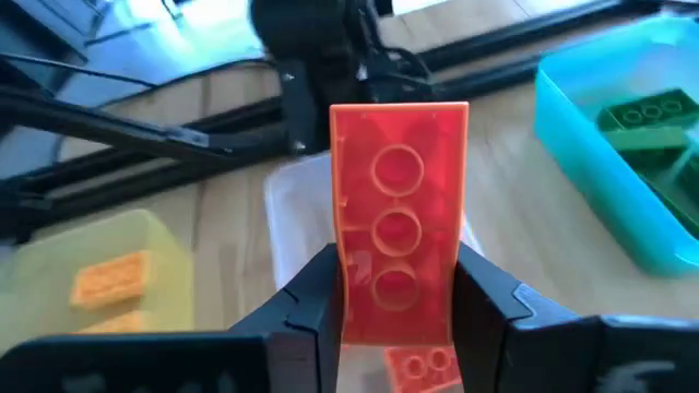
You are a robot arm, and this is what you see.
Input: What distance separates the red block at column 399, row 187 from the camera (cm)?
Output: About 8.4 cm.
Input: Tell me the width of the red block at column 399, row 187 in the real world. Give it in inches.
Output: About 1.2 in.
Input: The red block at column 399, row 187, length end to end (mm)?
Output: About 60 mm.
